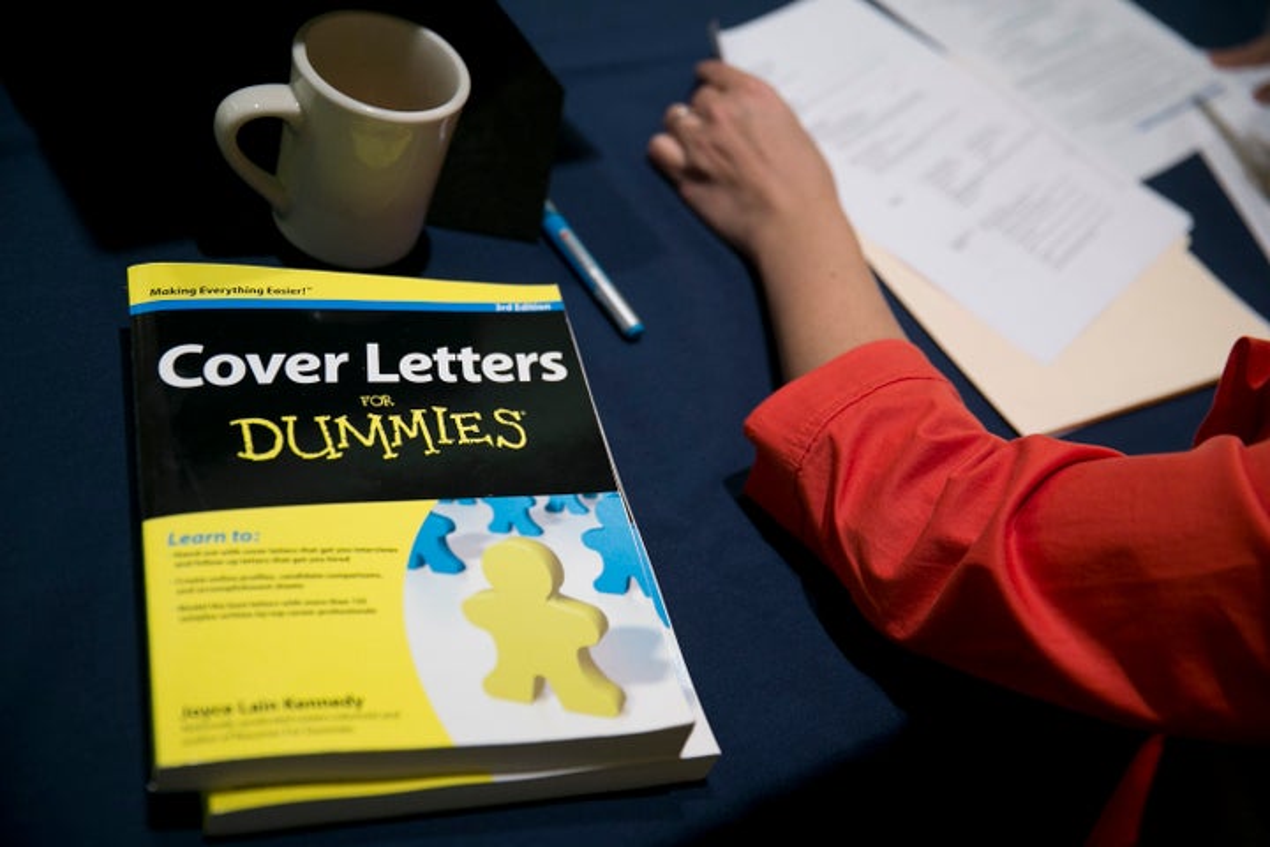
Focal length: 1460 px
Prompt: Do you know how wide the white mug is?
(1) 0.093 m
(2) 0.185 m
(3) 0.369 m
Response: (1)

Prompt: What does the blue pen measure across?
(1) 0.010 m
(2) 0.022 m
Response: (1)

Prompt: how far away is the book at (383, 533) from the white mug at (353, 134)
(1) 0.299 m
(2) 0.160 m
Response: (2)

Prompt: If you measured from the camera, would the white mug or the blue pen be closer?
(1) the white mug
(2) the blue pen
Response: (1)

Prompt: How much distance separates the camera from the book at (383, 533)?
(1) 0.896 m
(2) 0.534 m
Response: (2)

